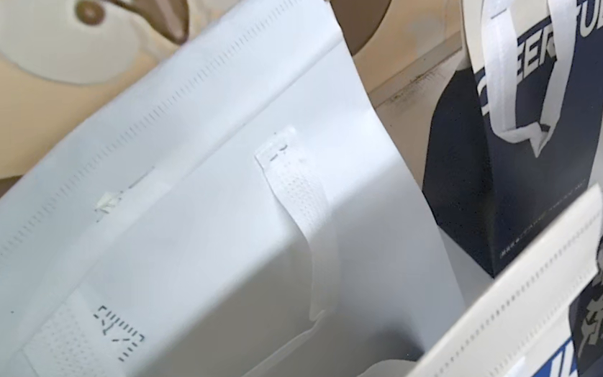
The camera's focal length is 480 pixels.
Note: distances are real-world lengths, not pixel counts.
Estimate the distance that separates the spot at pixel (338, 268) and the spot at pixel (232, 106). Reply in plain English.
Measured point to point, the spot at pixel (338, 268) and the spot at pixel (232, 106) are 9.7 cm apart.
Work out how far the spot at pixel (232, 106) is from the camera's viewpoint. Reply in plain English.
From where the picture was taken, the spot at pixel (232, 106) is about 24.1 cm away.
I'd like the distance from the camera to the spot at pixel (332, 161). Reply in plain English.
The spot at pixel (332, 161) lies at roughly 26.9 cm from the camera.
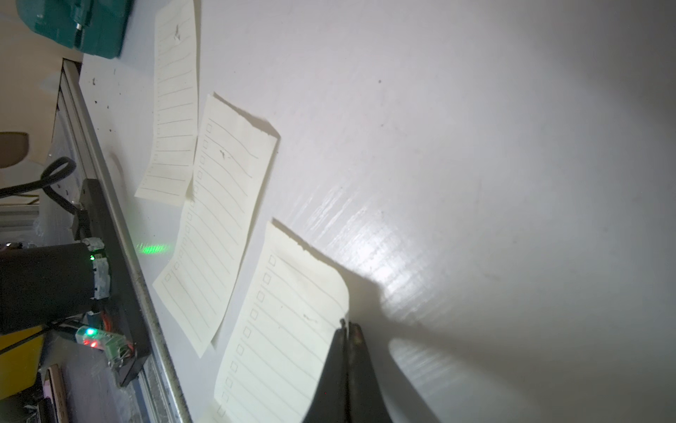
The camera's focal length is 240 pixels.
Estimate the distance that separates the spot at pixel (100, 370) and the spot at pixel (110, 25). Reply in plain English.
Measured point to point, the spot at pixel (100, 370) and the spot at pixel (110, 25) are 34.3 cm apart.
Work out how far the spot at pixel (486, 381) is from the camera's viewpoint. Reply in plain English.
From where the picture was taken, the spot at pixel (486, 381) is about 7.2 cm away.
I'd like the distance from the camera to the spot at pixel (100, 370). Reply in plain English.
The spot at pixel (100, 370) lies at roughly 27.6 cm from the camera.
